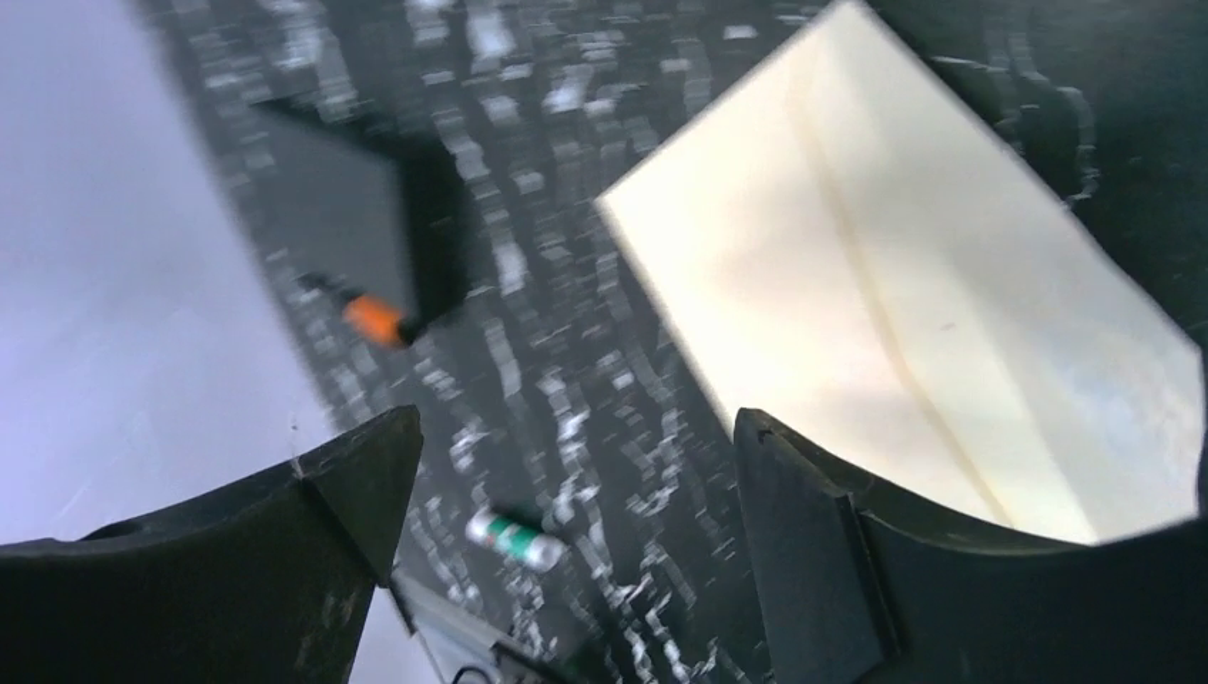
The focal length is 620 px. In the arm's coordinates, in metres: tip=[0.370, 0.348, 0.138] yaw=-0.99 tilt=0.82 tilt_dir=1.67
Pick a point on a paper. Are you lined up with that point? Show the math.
Paper: pixel (895, 302)
Spot straight below the gripper: (798, 280)
Gap right in the image ≈ 0.034 m
Gap up in the image ≈ 0.002 m
Image right, in the arm's axes = (cos(yaw), sin(yaw)) = (cos(-0.99), sin(-0.99)) = (0.549, -0.836)
Image up, in the arm's axes = (-sin(yaw), cos(yaw)) = (0.836, 0.549)
Move = gap right × image right + gap up × image up = 0.034 × (0.549, -0.836) + 0.002 × (0.836, 0.549) = (0.020, -0.027) m
Goal = tip + move = (0.370, 0.348) + (0.020, -0.027) = (0.390, 0.321) m
Distance to move = √(0.020² + (-0.027)²) = 0.034 m
Lined up (within 0.02 m)? 0.034 ≥ 0.02, so no
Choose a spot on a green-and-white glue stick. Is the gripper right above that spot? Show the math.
Green-and-white glue stick: pixel (496, 533)
Spot straight below the gripper: (798, 280)
Gap right in the image ≈ -0.183 m
Gap up in the image ≈ -0.247 m
Image right, in the arm's axes = (cos(yaw), sin(yaw)) = (cos(-0.99), sin(-0.99)) = (0.549, -0.836)
Image up, in the arm's axes = (-sin(yaw), cos(yaw)) = (0.836, 0.549)
Move = gap right × image right + gap up × image up = -0.183 × (0.549, -0.836) + (-0.247) × (0.836, 0.549) = (-0.307, 0.017) m
Goal = tip + move = (0.370, 0.348) + (-0.307, 0.017) = (0.063, 0.365) m
Distance to move = √((-0.307)² + 0.017²) = 0.307 m
Lined up (within 0.02 m)? 0.307 ≥ 0.02, so no
